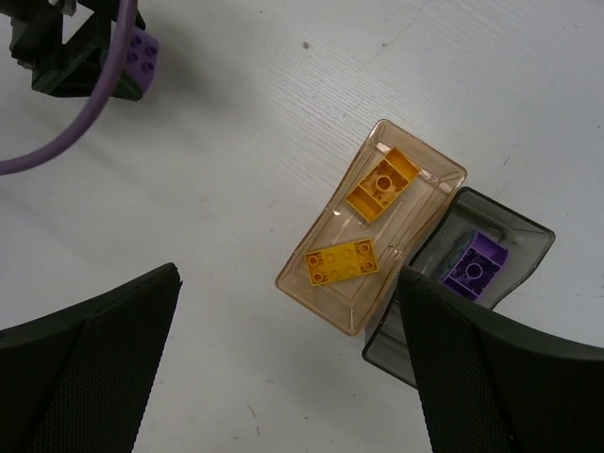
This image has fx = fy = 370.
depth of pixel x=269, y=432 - 39 cm.
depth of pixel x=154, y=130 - 38 cm.
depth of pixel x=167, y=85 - 37 cm.
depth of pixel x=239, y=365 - 39 cm.
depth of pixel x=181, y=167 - 38 cm.
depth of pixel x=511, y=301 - 34 cm.
